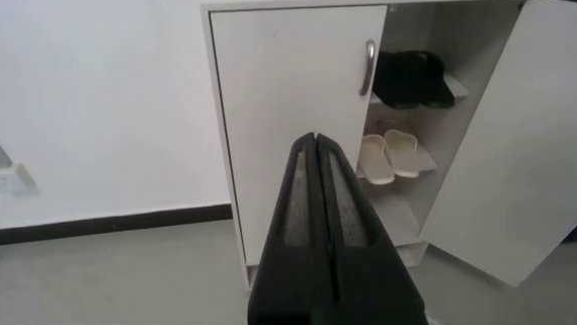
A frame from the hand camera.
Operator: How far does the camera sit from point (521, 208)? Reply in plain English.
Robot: In camera coordinates, point (521, 208) has a depth of 70cm.
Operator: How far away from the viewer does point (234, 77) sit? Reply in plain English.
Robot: Judging by eye, point (234, 77) is 48cm from the camera.
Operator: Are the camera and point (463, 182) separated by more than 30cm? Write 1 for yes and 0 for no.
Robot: 1
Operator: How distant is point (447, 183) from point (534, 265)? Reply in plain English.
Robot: As the crow flies, point (534, 265) to point (447, 183) is 29cm.
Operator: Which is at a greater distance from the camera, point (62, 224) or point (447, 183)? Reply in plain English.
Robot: Depth comparison of point (62, 224) and point (447, 183): the farther is point (62, 224).
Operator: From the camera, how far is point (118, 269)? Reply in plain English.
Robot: Point (118, 269) lies at roughly 99cm from the camera.
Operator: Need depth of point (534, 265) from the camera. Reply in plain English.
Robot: Point (534, 265) lies at roughly 77cm from the camera.
